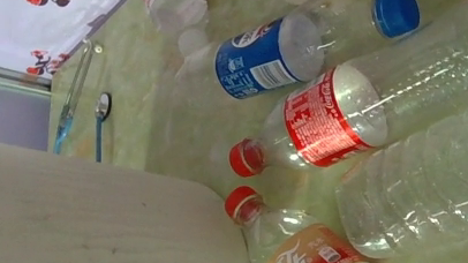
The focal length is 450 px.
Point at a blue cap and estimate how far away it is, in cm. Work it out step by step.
Position in the image: (394, 7)
Endpoints: (375, 20), (418, 5)
Size in the image = √((418 - 375)² + (20 - 5)²) = 46 px
True size ≈ 3.1 cm
Distance = focal length · true size / size in the image = 450 · 3.1 / 46 = 30.3 cm
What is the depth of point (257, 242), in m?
0.361
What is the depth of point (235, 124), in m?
0.456
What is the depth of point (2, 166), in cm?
24.9
